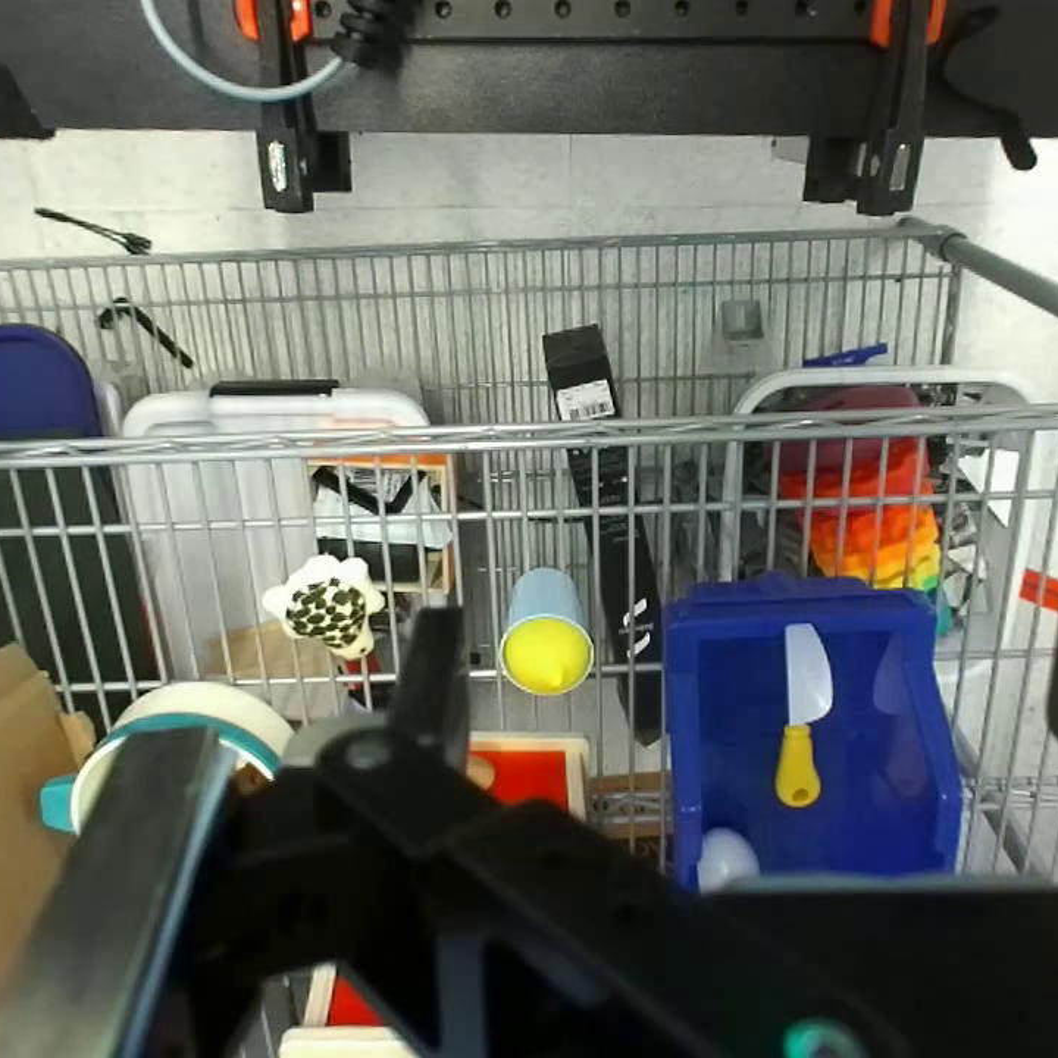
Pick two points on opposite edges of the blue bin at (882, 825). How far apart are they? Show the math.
True span ≈ 13.8 cm
Edges: (671, 734), (946, 717)
Span in the image = sqrt((946 - 671)^2 + (734 - 717)^2) = 276 px
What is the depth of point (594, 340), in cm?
111.2
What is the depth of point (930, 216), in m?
1.229
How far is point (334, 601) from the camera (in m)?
0.589
